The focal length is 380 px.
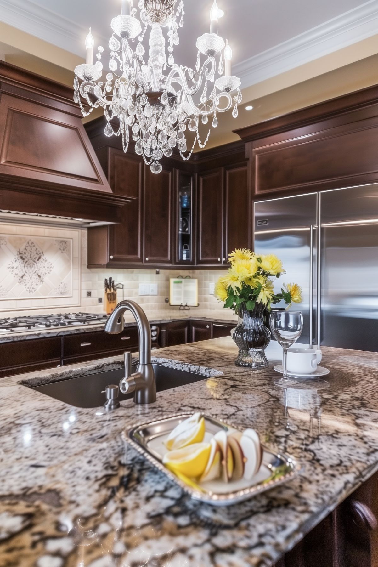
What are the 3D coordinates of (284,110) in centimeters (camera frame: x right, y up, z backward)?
(87, 158, -349)

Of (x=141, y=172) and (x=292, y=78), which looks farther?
(x=141, y=172)

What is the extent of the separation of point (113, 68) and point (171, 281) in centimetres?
260

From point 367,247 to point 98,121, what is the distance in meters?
2.49

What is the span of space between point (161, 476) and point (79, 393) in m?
0.86

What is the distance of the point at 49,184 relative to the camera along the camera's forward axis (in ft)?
8.59

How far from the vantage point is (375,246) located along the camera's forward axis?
8.43 feet

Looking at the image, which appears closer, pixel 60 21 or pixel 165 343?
pixel 60 21

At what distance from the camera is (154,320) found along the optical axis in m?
3.53

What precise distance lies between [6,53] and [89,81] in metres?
1.23

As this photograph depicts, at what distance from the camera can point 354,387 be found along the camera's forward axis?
4.00ft

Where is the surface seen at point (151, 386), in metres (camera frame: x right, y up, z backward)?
(-0.10, -0.28, -1.04)

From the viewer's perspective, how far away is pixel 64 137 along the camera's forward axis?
9.37 ft

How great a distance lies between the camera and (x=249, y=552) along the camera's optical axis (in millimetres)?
470

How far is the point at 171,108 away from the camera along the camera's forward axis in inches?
84.1

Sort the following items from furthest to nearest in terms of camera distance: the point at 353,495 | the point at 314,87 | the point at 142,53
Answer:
1. the point at 314,87
2. the point at 142,53
3. the point at 353,495

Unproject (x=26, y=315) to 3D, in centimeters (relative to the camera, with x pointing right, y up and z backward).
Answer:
(-136, -27, -320)

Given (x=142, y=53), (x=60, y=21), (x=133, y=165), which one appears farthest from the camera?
(x=133, y=165)

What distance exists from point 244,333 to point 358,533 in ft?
2.45

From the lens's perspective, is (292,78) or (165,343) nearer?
(292,78)

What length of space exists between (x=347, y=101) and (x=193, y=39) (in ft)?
4.03

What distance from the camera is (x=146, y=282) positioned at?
415cm

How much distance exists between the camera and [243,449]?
61 centimetres
